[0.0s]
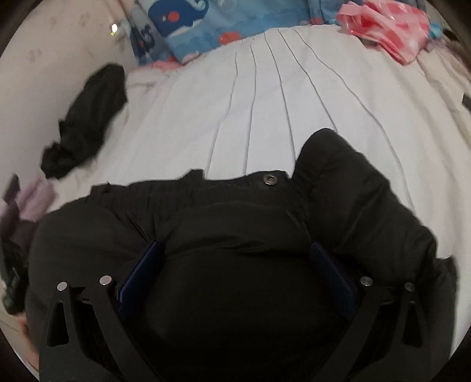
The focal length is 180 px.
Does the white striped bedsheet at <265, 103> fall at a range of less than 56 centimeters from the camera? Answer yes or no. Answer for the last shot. Yes
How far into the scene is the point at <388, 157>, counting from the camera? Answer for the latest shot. 13.0 centimeters
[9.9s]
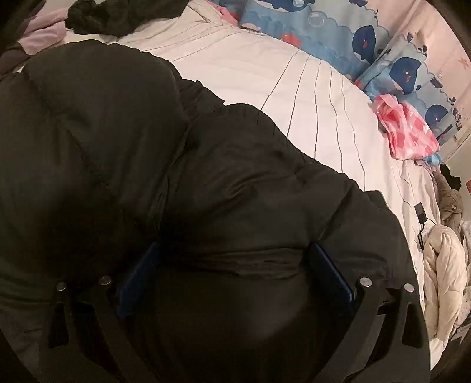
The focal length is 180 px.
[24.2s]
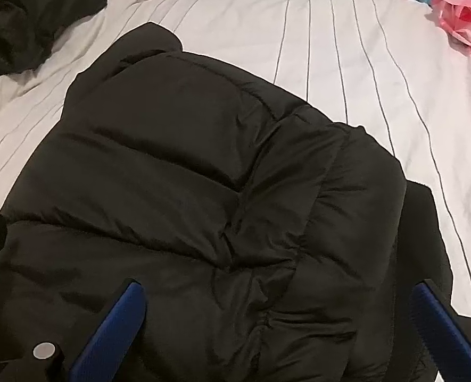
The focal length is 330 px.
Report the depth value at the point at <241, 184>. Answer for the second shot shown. 12.0 centimeters
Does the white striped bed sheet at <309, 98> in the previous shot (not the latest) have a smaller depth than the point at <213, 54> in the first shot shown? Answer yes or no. Yes
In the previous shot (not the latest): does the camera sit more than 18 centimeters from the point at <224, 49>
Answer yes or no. Yes
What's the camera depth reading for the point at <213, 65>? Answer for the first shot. 50.3 centimeters
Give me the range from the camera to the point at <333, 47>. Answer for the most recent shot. 58.7 centimeters
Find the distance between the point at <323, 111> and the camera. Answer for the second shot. 38.5 centimeters
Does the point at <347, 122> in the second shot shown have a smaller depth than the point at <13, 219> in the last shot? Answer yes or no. No
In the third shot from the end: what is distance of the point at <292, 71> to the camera 30.5 centimeters
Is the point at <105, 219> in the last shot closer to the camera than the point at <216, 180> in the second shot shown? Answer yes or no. No
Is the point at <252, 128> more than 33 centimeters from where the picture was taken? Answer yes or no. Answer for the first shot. No
